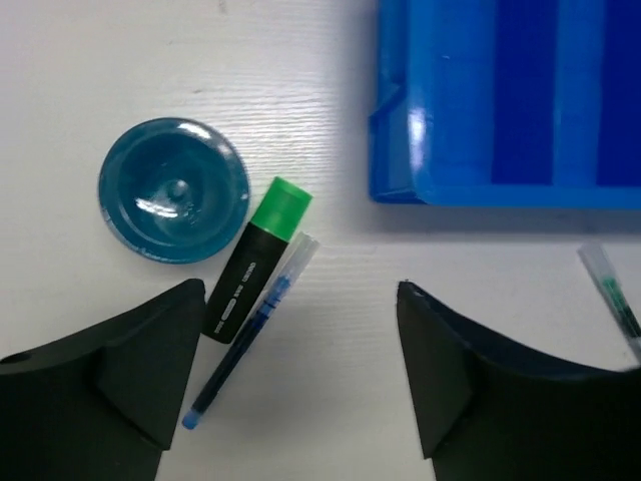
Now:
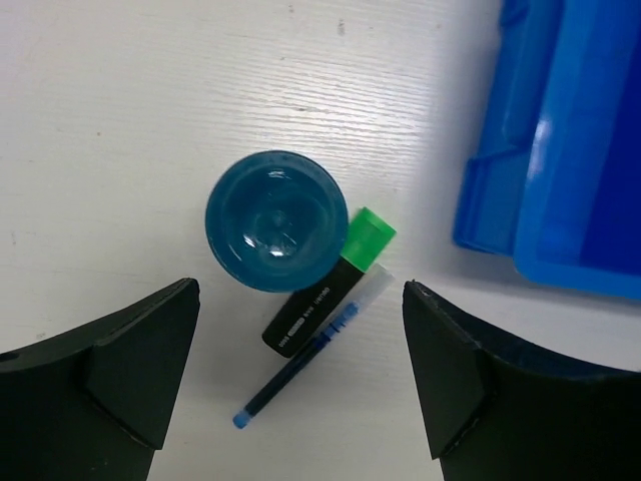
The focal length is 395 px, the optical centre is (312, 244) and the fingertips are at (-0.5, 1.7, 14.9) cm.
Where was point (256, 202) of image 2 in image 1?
[151, 172]
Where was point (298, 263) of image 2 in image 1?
[203, 231]
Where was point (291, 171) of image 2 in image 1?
[186, 138]
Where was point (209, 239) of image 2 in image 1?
[107, 215]
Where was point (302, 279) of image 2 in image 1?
[211, 248]
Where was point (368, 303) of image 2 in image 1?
[297, 273]
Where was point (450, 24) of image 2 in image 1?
out of view
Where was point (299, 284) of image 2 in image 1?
[209, 253]
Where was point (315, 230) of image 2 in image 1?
[216, 196]
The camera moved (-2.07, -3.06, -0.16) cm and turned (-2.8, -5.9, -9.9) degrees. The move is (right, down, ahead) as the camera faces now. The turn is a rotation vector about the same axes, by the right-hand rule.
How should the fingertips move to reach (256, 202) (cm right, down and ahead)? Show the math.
In image 1: (151, 172)
Lens distortion: small
Without the rotation = (151, 172) rotated by (2.8, 5.9, 9.9) degrees = (211, 132)
Disparity in y = 132 - 202 = -70 px
Pixels from centre = 132 - 244 = -112 px
Depth = (focal length * move down - pixels from centre * move ahead) / disparity = (395 * (-3.06) - (-112) * (-0.16)) / (-70) = (-1208.7 - 17.92) / (-70) = -1226.62 / (-70) = 17.5 cm
Right of the camera = (x - centre x) * depth / focal length = (256 - 312) * 17.5 / 395 = -2.5 cm
Down from the camera = (y - centre y) * depth / focal length = (202 - 244) * 17.5 / 395 = -1.9 cm
From the fingertips = (right, down, depth) - fingertips = (-2.5, -1.9, 17.5) - (-0.5, 1.7, 14.9) = (-2.0, -3.6, 2.6) cm
If I closed now, would that point be between the fingertips? no
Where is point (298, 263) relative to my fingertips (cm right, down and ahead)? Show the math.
In image 1: (203, 231)
Lens distortion: small
Without the rotation = (203, 231) rotated by (2.8, 5.9, 9.9) degrees = (251, 197)
Disparity in y = 197 - 263 = -66 px
Pixels from centre = 197 - 244 = -47 px
Depth = (focal length * move down - pixels from centre * move ahead) / disparity = (395 * (-3.06) - (-47) * (-0.16)) / (-66) = (-1208.7 - 7.52) / (-66) = -1216.22 / (-66) = 18.4 cm
Right of the camera = (x - centre x) * depth / focal length = (298 - 312) * 18.4 / 395 = -0.7 cm
Down from the camera = (y - centre y) * depth / focal length = (263 - 244) * 18.4 / 395 = 0.9 cm
From the fingertips = (right, down, depth) - fingertips = (-0.7, 0.9, 18.4) - (-0.5, 1.7, 14.9) = (-0.2, -0.8, 3.5) cm
If I closed now, would that point be between the fingertips? no
